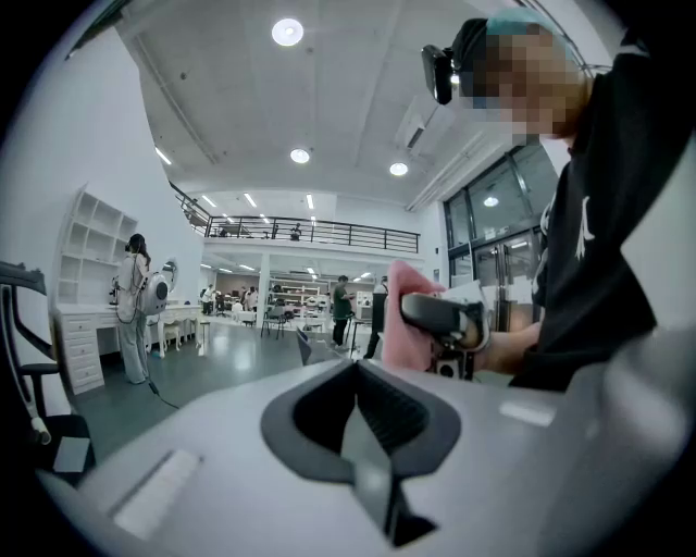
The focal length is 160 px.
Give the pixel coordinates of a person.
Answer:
(137, 306)

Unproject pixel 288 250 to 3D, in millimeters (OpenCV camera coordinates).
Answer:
(-2092, -870, 5081)

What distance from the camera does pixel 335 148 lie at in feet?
15.23

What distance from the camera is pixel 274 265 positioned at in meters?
5.94

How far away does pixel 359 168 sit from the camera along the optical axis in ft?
17.66

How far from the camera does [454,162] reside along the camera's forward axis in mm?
3441

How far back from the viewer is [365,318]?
124.84 inches

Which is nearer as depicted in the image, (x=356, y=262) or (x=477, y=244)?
(x=477, y=244)

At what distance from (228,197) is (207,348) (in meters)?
7.31

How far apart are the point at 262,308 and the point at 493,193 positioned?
286.66 inches

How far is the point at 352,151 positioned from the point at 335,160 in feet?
2.38

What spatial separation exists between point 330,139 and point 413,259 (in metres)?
4.90

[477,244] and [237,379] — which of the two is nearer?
[237,379]

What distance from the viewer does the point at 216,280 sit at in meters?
6.32

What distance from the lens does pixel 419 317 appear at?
0.432 ft

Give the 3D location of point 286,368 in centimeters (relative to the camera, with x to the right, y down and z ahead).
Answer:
(-106.5, 145.5, 232.2)

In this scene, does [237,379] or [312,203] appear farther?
[312,203]

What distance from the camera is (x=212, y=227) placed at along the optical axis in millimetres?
5061
